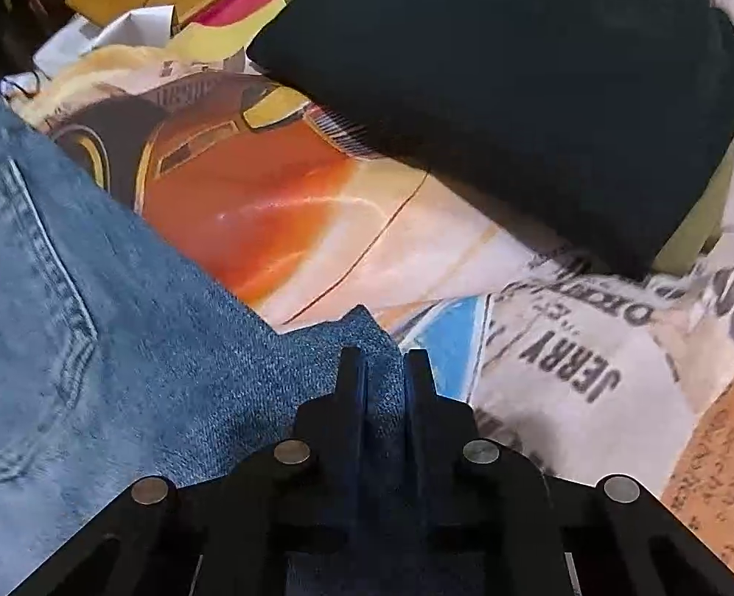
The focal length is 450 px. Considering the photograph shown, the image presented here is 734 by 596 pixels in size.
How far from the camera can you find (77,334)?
0.444 feet

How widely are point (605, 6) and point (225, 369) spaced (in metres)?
0.251

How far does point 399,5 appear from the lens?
20.4 centimetres

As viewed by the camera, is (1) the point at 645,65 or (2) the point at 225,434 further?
(1) the point at 645,65

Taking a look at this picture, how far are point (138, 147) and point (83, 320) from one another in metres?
0.104

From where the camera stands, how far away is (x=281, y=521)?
0.067 meters

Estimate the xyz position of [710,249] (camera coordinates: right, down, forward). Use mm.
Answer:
(142, -17, 148)

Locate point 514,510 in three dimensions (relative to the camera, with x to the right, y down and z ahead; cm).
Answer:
(2.3, 3.5, 6.5)

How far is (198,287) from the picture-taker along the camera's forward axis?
0.138 meters

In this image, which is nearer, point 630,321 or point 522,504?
point 522,504

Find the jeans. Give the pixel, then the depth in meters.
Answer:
[23, 319], 0.135 meters

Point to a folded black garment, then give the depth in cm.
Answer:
(510, 61), 17.8 cm

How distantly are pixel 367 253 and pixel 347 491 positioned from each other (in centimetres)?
12.0

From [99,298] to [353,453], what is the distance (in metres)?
0.113

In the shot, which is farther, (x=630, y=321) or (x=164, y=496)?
(x=630, y=321)

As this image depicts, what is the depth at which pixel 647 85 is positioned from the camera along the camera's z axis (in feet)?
0.517

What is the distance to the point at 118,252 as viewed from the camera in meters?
0.151

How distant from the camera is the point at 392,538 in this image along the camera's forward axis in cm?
8.7

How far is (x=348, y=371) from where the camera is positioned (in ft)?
0.328
